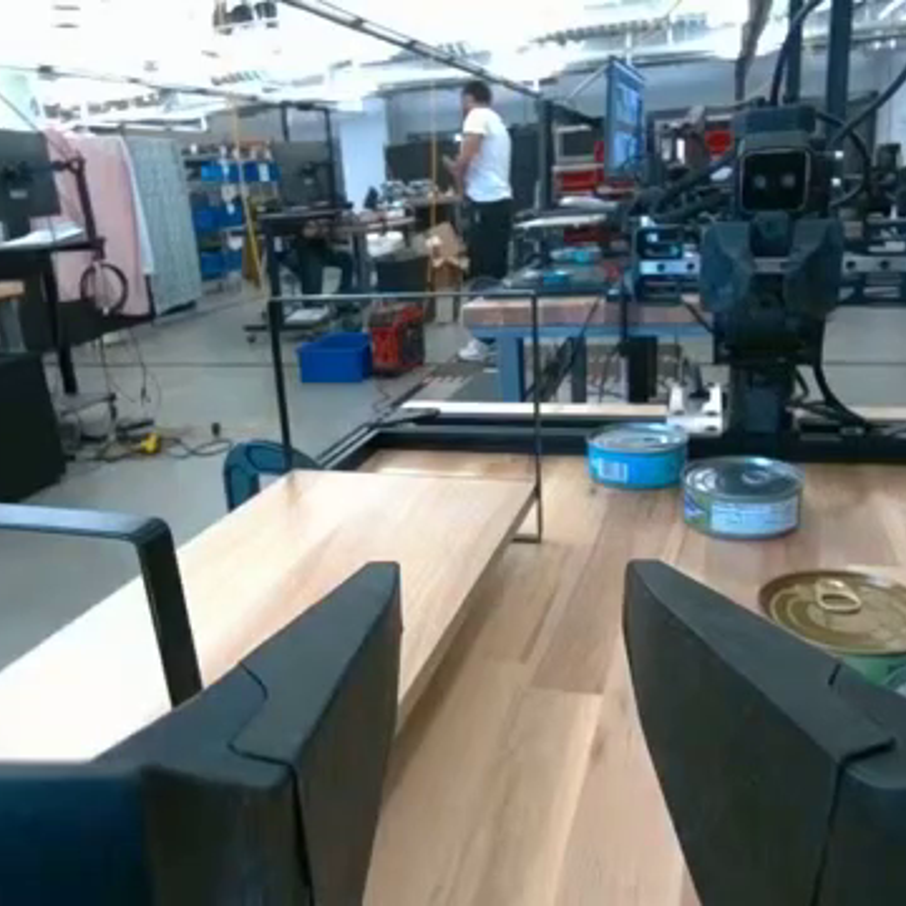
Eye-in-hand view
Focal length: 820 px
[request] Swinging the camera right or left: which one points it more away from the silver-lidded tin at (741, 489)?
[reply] left
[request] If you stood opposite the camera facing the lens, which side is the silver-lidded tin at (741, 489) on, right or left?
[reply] left
